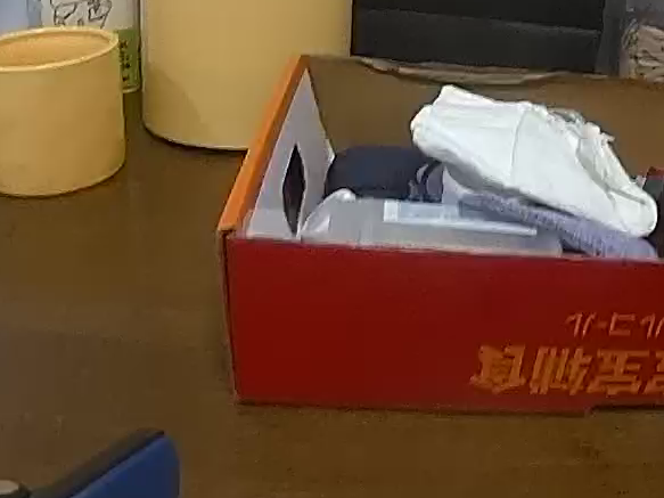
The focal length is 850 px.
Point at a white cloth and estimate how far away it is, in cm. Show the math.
Location: (559, 161)
Edge pixels: (415, 115), (641, 187)
Span in pixels = sqrt((641 - 415)**2 + (187 - 115)**2) = 237 px
Real span ~ 10.7 cm
Distance from the camera = focal length * real span / span in pixels = 850 * 10.7 / 237 = 38.4 cm
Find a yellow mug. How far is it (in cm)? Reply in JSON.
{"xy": [47, 125], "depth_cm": 42.8}
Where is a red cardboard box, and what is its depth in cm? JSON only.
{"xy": [326, 326], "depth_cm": 28.8}
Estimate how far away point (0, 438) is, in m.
0.271
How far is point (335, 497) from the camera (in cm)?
26.7
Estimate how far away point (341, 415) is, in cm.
30.6
